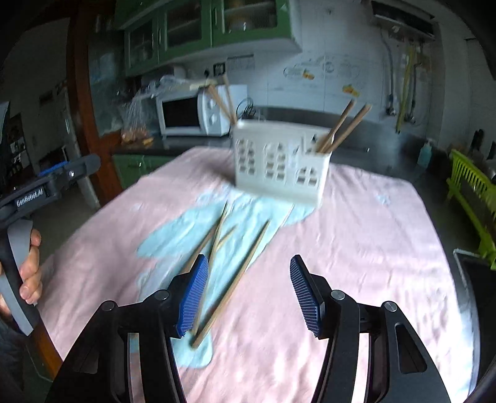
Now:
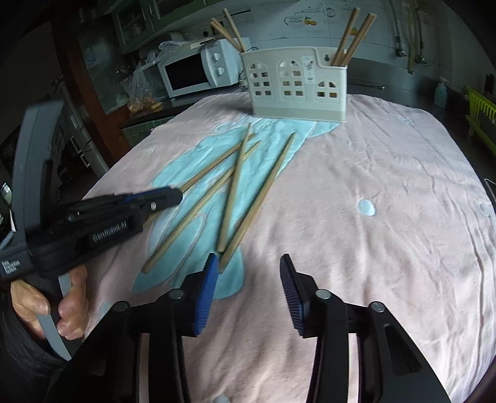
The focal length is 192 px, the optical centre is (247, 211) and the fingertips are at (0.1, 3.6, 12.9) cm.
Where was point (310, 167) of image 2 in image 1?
[277, 262]
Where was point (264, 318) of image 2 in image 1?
[225, 384]
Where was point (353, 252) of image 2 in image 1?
[296, 346]
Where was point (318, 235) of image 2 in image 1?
[271, 331]
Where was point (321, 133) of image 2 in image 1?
[294, 221]
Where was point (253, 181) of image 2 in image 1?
[225, 273]
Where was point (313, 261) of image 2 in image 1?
[264, 351]
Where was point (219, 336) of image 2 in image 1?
[193, 392]
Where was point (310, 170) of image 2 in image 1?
[276, 265]
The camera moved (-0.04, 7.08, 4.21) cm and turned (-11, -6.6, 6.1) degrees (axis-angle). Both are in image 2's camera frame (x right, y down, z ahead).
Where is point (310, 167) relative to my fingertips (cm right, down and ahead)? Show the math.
In image 1: (277, 262)
Lens distortion: too large to triangulate
Depth by eye ~ 22.2 cm
Right of the camera ~ 7.8 cm
Down from the camera ~ -5.4 cm
From the fingertips = (right, down, depth) - fingertips = (7.8, -5.4, 22.2) - (0.1, 3.6, 12.9) = (7.7, -9.0, 9.3) cm
Between the fingers? no
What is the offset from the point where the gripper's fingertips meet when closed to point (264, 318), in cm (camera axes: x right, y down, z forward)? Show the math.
In image 1: (225, 384)
Lens distortion: too large to triangulate
Depth by eye ~ 12.1 cm
Right of the camera ~ 1.3 cm
Down from the camera ~ 7.7 cm
From the fingertips = (right, down, depth) - fingertips = (1.3, 7.7, 12.1) - (0.1, 3.6, 12.9) = (1.2, 4.1, -0.8) cm
Between the fingers? no
